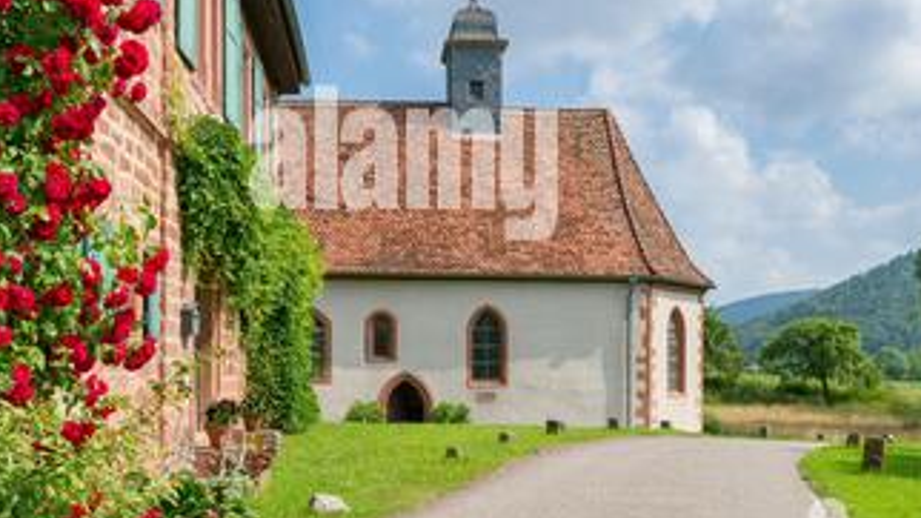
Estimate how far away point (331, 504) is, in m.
9.758
